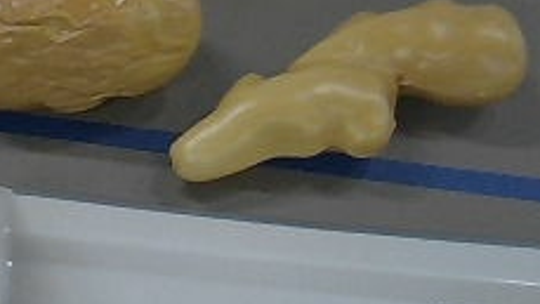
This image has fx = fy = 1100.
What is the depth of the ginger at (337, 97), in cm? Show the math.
Real span ~ 13.2 cm
Endpoints: (176, 169), (514, 19)
Apparent span = sqrt((514 - 176)**2 + (169 - 19)**2) = 370 px
Depth = focal length * real span / apparent span = 1100 * 13.2 / 370 = 39.2 cm
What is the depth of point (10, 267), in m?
0.368
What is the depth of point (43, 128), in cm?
39.9
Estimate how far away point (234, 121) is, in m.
0.373
